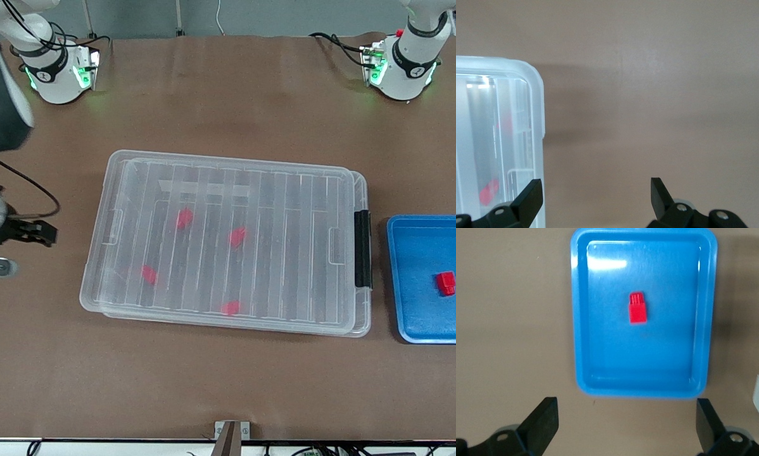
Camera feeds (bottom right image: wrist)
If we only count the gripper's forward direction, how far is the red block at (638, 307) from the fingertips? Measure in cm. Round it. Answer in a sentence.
The forward distance from the fingertips along the tool axis to the red block at (638, 307) is 29 cm.
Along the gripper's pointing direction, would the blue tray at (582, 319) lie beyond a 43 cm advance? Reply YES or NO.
NO
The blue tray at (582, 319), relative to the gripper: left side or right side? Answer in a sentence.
For alignment with the blue tray at (582, 319), the direction of travel is left.
